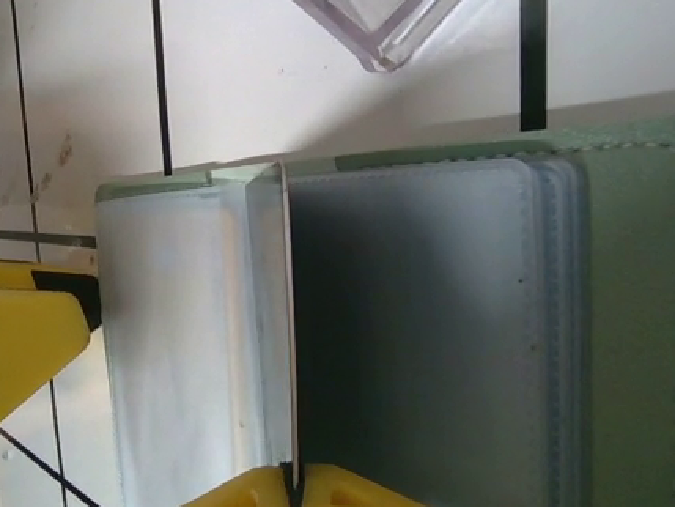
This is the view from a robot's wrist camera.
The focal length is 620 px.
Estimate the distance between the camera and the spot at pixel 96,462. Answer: 21.6 cm
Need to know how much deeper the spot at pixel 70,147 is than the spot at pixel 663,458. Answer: 12.0 cm
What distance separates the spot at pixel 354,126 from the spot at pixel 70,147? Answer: 12.6 cm
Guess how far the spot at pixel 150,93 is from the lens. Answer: 16.2 cm
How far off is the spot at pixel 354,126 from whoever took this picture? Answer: 11.5 cm
